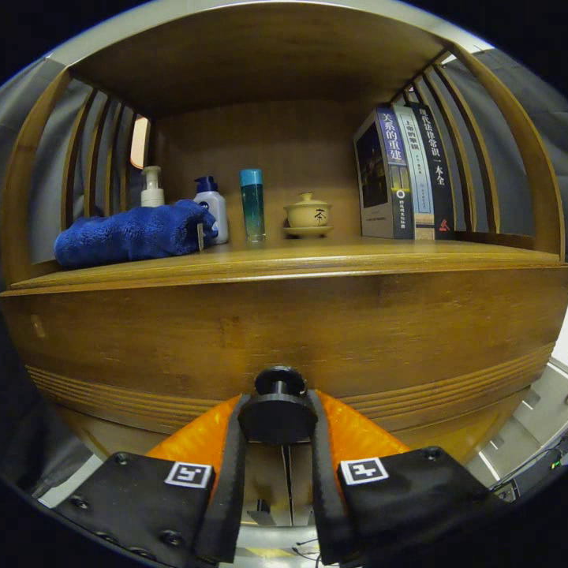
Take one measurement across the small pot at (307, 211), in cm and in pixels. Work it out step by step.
Physical size ≈ 7.4 cm
Edge pixels: (285, 210), (329, 210)
Size in the image = 329 - 285 = 44 px
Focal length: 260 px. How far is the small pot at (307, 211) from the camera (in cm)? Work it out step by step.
Distance from the camera = focal length × physical size / size in the image = 260 × 7.4 / 44 = 43.7 cm
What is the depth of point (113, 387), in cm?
17.7
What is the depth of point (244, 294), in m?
0.151
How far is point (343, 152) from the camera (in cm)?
45.0
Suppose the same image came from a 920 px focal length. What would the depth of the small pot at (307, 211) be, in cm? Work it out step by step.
Distance from the camera = focal length × physical size / size in the image = 920 × 7.4 / 44 = 154.7 cm
